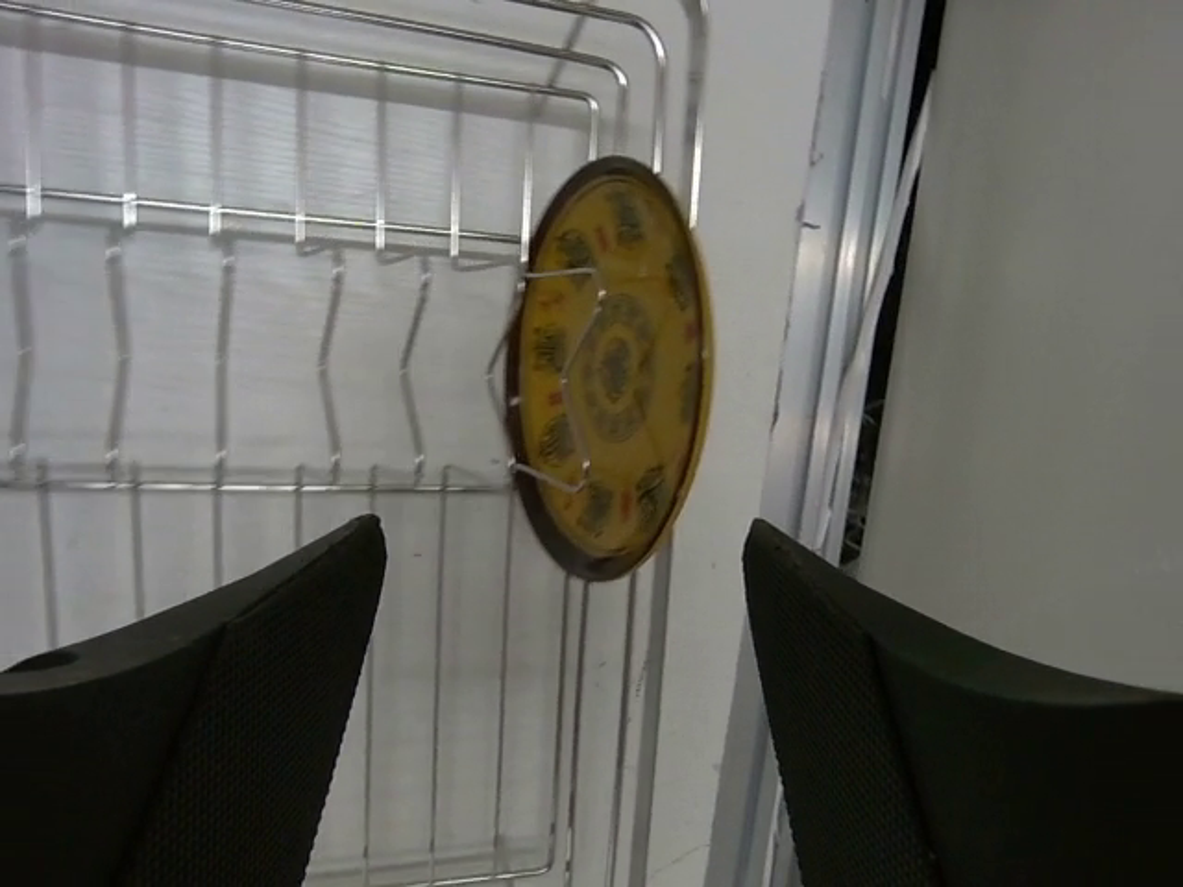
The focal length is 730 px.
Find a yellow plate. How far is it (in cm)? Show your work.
Location: (621, 331)
Edges: (608, 157), (608, 579)
Size in pixels = 579 - 157 = 422 px
Physical size ≈ 14.7 cm
Depth = focal length * physical size / size in pixels = 730 * 14.7 / 422 = 25.4 cm
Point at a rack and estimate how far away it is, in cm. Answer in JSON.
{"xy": [272, 204], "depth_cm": 30.0}
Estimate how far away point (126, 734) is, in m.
0.07
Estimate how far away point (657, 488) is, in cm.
24.2
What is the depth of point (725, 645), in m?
0.39
